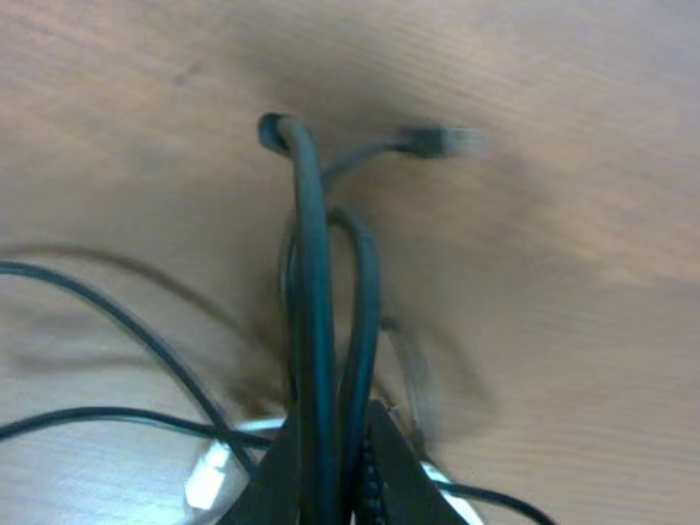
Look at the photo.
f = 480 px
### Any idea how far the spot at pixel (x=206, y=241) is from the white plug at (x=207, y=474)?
95 mm

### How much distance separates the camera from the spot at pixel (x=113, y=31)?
213 mm

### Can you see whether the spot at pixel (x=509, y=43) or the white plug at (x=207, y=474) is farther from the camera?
the spot at pixel (x=509, y=43)

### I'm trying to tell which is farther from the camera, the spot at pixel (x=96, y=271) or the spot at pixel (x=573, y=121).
the spot at pixel (x=573, y=121)

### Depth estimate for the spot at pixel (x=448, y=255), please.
233 mm

